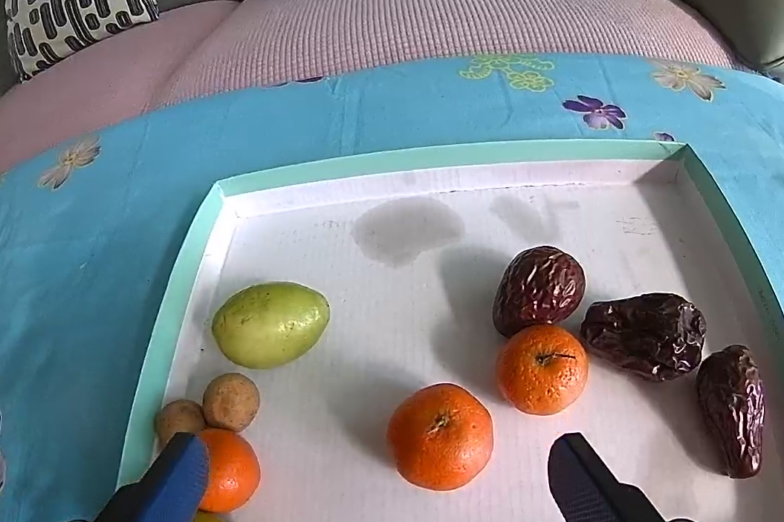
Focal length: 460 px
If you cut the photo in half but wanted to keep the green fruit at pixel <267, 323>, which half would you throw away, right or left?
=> right
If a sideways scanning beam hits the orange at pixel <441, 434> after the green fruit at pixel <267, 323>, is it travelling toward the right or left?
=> right
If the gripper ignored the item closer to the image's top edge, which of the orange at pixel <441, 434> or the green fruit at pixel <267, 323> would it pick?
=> the orange
